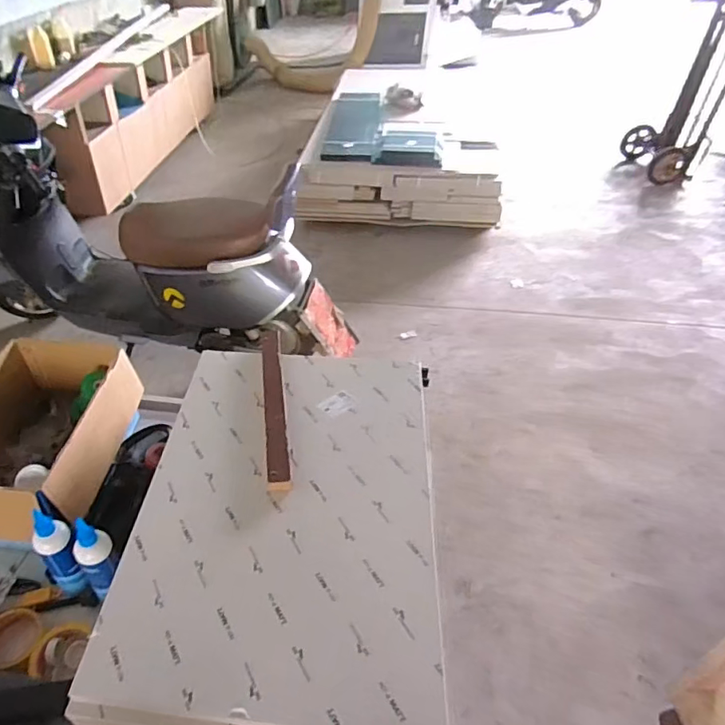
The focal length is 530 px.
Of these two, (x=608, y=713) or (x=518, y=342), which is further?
(x=518, y=342)

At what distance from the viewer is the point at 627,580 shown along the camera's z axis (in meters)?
1.44

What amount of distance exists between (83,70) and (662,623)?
2793mm

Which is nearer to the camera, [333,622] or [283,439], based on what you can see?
[333,622]

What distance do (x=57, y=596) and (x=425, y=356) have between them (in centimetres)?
154.3

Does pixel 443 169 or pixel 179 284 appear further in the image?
pixel 443 169

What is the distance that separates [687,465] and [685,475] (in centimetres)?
3.9

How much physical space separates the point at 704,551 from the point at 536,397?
0.61m

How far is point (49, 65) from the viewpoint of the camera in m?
2.20

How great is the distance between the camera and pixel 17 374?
32.72 inches

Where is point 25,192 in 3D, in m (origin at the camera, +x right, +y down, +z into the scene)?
(-0.923, -0.466, 1.368)

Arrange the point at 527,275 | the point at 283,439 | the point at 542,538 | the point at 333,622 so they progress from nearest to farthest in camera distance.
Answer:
the point at 333,622
the point at 283,439
the point at 542,538
the point at 527,275

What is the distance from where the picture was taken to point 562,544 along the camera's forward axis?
1.54 m

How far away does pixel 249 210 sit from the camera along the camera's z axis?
4.969 ft

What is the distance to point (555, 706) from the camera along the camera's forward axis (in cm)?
120.9

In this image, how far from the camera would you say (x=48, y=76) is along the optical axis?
2.17 metres

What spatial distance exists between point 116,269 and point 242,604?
1669 mm

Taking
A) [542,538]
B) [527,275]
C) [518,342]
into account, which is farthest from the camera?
[527,275]

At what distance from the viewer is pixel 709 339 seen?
2.14 metres

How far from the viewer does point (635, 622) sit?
137.6 cm

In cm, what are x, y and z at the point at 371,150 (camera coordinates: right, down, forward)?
(1.4, -97.6, 262.9)

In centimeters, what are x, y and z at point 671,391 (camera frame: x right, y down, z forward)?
(100.7, 11.2, 197.6)

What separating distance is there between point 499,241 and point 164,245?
161.1 centimetres
